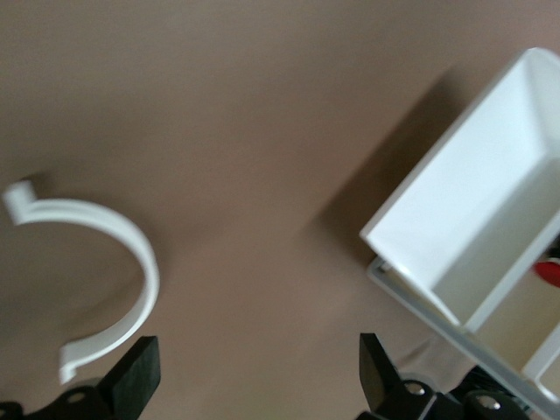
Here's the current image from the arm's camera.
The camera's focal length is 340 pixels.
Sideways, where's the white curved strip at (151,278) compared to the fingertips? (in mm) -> left: 118 millimeters
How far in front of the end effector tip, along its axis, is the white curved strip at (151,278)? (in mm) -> around 164 millimeters
